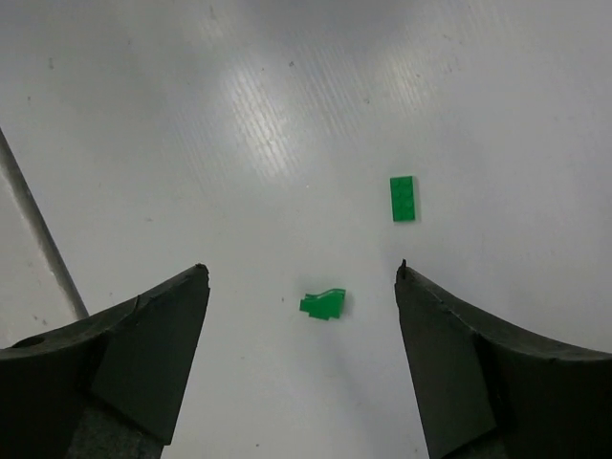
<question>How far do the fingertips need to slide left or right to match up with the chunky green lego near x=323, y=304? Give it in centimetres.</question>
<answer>About 1.2 cm to the right.</answer>
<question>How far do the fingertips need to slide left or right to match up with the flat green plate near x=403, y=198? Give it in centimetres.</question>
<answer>About 6.8 cm to the right.</answer>
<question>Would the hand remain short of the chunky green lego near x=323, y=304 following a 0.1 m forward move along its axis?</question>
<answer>No.</answer>
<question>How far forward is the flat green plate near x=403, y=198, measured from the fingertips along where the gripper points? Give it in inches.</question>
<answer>4.2 in.</answer>
